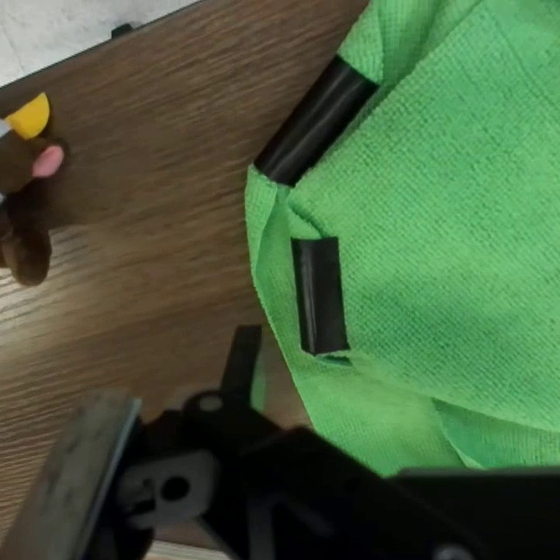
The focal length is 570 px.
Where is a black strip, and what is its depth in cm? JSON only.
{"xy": [343, 88], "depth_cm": 19.4}
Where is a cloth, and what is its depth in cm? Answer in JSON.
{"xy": [509, 191], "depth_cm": 20.9}
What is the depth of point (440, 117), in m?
0.197
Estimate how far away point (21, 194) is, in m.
0.218
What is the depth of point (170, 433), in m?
0.111
